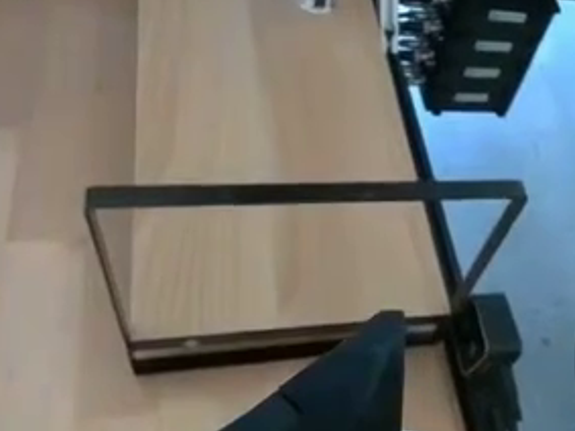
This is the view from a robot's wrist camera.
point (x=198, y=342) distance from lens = 0.42 metres
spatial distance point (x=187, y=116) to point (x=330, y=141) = 0.11 metres
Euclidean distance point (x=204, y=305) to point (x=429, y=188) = 0.18 metres
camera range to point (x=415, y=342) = 0.46 metres
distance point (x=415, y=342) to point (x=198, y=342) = 0.15 metres
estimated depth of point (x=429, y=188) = 0.32 metres
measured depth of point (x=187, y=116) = 0.52 metres
